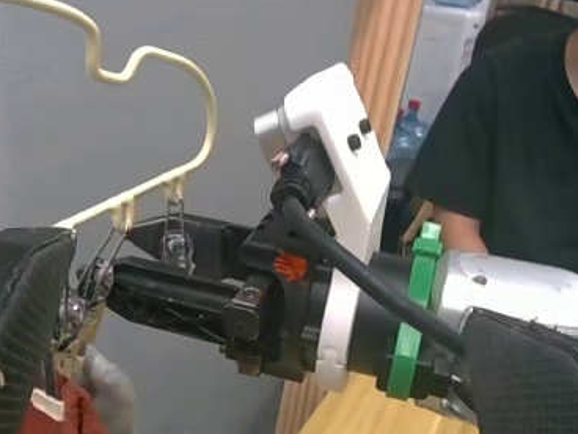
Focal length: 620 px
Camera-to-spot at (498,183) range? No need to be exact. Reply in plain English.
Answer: The spot at (498,183) sits 98 centimeters from the camera.
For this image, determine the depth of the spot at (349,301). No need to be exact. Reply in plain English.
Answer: The spot at (349,301) is at a depth of 22 centimeters.
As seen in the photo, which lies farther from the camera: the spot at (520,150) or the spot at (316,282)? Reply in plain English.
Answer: Comparing the spot at (316,282) and the spot at (520,150), the more distant object is the spot at (520,150).
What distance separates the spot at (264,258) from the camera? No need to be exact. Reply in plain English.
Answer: The z-distance from the camera to the spot at (264,258) is 22 centimeters.
